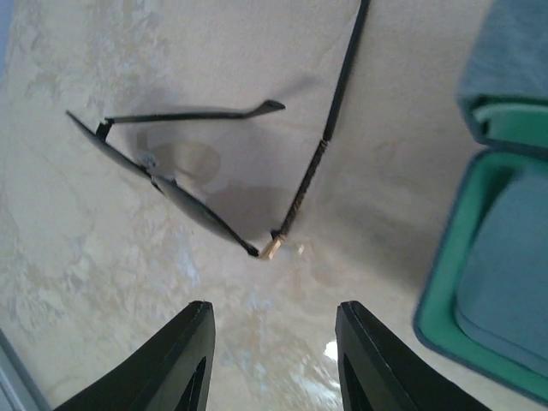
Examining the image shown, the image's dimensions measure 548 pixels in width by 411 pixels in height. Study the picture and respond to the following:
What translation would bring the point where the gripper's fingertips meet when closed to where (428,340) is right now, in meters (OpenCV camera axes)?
(0.049, 0.010, 0.011)

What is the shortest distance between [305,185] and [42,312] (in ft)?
0.921

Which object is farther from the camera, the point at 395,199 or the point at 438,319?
the point at 395,199

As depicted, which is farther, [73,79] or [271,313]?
[73,79]

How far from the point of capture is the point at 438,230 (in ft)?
0.393

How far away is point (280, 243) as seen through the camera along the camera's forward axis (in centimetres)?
14.3

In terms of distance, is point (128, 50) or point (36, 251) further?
point (36, 251)

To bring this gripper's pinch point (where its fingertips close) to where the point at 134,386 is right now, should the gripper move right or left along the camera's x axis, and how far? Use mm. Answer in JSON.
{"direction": "left", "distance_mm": 22}

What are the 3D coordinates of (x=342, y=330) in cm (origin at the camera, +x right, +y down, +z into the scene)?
(1.9, 3.6, 9.5)

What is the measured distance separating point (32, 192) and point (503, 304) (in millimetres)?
355

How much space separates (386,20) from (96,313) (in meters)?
0.255

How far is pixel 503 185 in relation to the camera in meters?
0.100

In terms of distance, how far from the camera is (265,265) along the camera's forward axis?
0.528 ft

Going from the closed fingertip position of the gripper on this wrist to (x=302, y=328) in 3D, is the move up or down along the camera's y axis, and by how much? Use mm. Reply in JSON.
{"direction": "down", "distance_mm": 22}

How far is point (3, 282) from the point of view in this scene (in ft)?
1.096

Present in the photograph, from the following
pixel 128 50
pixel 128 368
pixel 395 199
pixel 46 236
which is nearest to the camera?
pixel 128 368

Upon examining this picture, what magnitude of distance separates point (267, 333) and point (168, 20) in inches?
7.47

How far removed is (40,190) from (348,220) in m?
0.283

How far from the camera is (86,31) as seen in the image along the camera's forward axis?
255mm

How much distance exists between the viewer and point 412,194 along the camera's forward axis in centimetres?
12.5

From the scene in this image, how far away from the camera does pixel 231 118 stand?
0.174 m

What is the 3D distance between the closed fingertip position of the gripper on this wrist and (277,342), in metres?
0.068

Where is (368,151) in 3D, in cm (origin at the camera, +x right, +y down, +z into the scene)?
(3.8, -2.1, 13.4)

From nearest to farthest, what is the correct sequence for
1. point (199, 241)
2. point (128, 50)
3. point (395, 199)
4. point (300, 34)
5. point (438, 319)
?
point (438, 319), point (395, 199), point (300, 34), point (199, 241), point (128, 50)

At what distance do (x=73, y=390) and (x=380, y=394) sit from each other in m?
0.284

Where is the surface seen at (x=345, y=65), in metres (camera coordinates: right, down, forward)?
(0.030, -0.057, 0.139)

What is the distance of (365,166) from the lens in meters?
0.135
